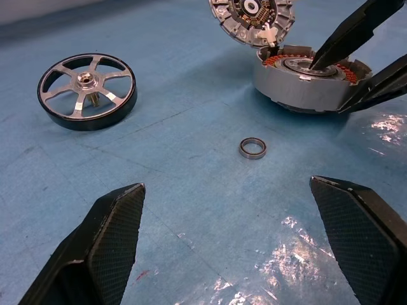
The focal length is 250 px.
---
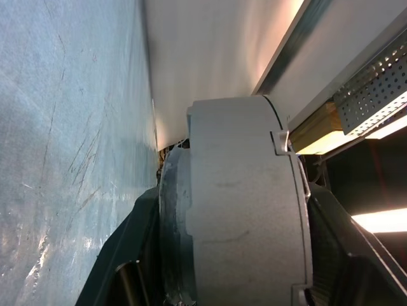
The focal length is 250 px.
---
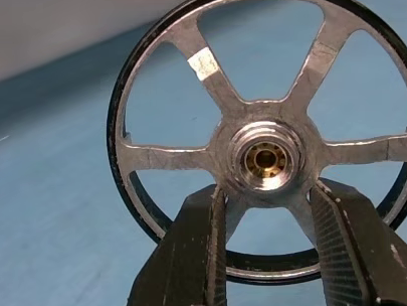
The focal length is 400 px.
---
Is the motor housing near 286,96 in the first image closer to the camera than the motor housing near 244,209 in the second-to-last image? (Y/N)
N
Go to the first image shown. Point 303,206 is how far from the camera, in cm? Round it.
15 centimeters
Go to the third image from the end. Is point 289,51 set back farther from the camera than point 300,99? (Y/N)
Y
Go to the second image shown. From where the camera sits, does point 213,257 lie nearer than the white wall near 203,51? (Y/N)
Y
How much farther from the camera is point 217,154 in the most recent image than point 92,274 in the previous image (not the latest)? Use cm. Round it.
4 centimeters
